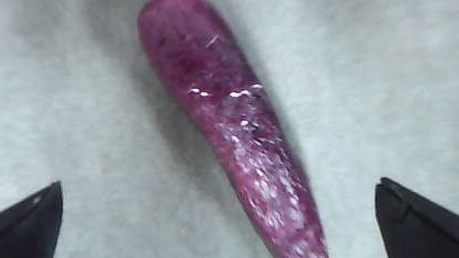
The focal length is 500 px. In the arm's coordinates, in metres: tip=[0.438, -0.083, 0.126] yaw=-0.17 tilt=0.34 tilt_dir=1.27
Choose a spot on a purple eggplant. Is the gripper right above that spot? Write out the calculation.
Purple eggplant: at (192, 48)
Spot straight below the gripper: (212, 153)
Error right in the picture ~ -0.008 m
Error up in the picture ~ 0.045 m
Picture right, in the arm's axes = (cos(yaw), sin(yaw)) = (cos(-0.17), sin(-0.17)) = (0.986, -0.169)
Picture up, in the arm's axes = (-sin(yaw), cos(yaw)) = (0.169, 0.986)
Move = error right * picture right + error up * picture up = -0.008 * (0.986, -0.169) + 0.045 * (0.169, 0.986) = (0.000, 0.046) m
Target = tip + move = (0.438, -0.083) + (0.000, 0.046) = (0.438, -0.037) m
Length of the move = sqrt(0.000**2 + 0.046**2) = 0.046 m
Lined up (within 0.02 m)? 0.046 >= 0.02, so no
